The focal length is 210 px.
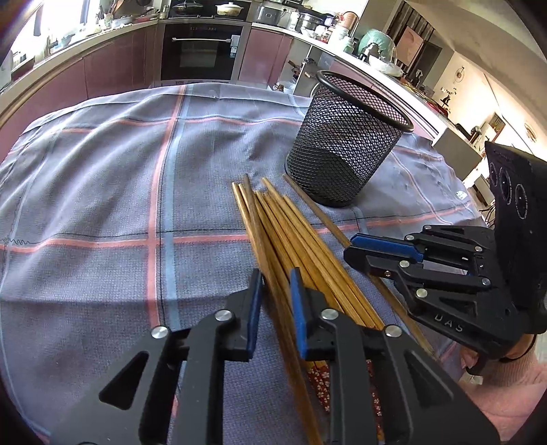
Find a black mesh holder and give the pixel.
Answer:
(345, 144)

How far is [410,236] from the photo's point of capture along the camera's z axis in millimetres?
141

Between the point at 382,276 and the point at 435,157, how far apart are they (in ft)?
1.550

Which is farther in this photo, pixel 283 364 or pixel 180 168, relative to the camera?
pixel 180 168

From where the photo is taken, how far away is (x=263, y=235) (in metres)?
0.146

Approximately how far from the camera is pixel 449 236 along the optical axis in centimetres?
12.6

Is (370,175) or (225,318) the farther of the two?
(370,175)

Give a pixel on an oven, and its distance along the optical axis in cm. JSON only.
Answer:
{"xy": [202, 51], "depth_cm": 146.9}

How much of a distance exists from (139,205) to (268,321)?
4.70 inches

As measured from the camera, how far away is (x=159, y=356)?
0.162ft

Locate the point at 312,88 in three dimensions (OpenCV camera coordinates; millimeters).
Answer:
(300, -1055, 1409)

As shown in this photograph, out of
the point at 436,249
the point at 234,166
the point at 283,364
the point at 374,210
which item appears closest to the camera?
the point at 283,364

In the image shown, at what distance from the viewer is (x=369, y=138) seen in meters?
0.131

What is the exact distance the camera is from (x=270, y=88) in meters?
1.947

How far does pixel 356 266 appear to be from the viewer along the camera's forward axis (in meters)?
0.148

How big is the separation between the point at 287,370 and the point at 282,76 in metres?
2.139

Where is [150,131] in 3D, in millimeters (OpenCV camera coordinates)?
(-128, -92, 175)

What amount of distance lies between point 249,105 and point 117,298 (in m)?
0.265

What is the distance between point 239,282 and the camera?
0.125 metres
